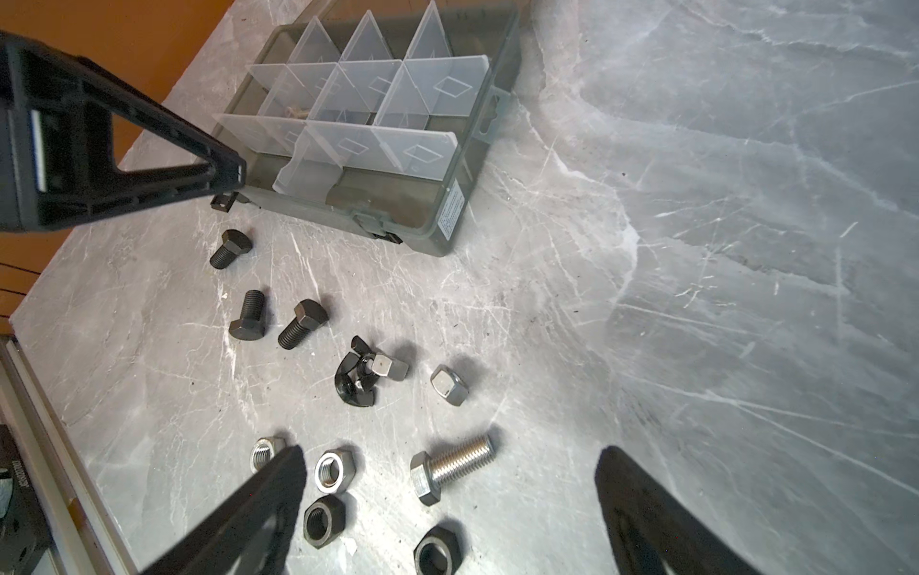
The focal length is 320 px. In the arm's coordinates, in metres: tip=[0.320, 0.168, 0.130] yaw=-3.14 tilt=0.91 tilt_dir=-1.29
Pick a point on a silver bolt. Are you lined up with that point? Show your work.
Silver bolt: pixel (432, 472)
Going straight down, the gripper lands at: (510, 441)
Offset right in the image ~ -0.044 m
Offset up in the image ~ -0.015 m
Image right, in the arm's axes = (cos(yaw), sin(yaw)) = (cos(-3.14), sin(-3.14)) = (-1.000, -0.002)
Image up, in the arm's axes = (-sin(yaw), cos(yaw)) = (0.002, -1.000)
Move = offset right * image right + offset up * image up = -0.044 * (-1.000, -0.002) + (-0.015) * (0.002, -1.000) = (0.044, 0.015) m
Target = tip + move = (0.320, 0.168) + (0.044, 0.015) = (0.364, 0.183) m
Length of the move = sqrt(0.044**2 + 0.015**2) = 0.046 m
Lined up (within 0.02 m)? 0.046 >= 0.02, so no
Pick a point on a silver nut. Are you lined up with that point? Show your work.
Silver nut: pixel (333, 476)
Going straight down, the gripper lands at: (510, 441)
Offset right in the image ~ -0.127 m
Offset up in the image ~ -0.022 m
Image right, in the arm's axes = (cos(yaw), sin(yaw)) = (cos(-3.14), sin(-3.14)) = (-1.000, -0.002)
Image up, in the arm's axes = (-sin(yaw), cos(yaw)) = (0.002, -1.000)
Move = offset right * image right + offset up * image up = -0.127 * (-1.000, -0.002) + (-0.022) * (0.002, -1.000) = (0.127, 0.022) m
Target = tip + move = (0.320, 0.168) + (0.127, 0.022) = (0.447, 0.190) m
Length of the move = sqrt(0.127**2 + 0.022**2) = 0.129 m
Lined up (within 0.02 m)? 0.129 >= 0.02, so no
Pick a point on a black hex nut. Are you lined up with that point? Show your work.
Black hex nut: pixel (323, 516)
Going straight down, the gripper lands at: (510, 441)
Offset right in the image ~ -0.130 m
Offset up in the image ~ -0.044 m
Image right, in the arm's axes = (cos(yaw), sin(yaw)) = (cos(-3.14), sin(-3.14)) = (-1.000, -0.002)
Image up, in the arm's axes = (-sin(yaw), cos(yaw)) = (0.002, -1.000)
Move = offset right * image right + offset up * image up = -0.130 * (-1.000, -0.002) + (-0.044) * (0.002, -1.000) = (0.130, 0.044) m
Target = tip + move = (0.320, 0.168) + (0.130, 0.044) = (0.450, 0.212) m
Length of the move = sqrt(0.130**2 + 0.044**2) = 0.137 m
Lined up (within 0.02 m)? 0.137 >= 0.02, so no
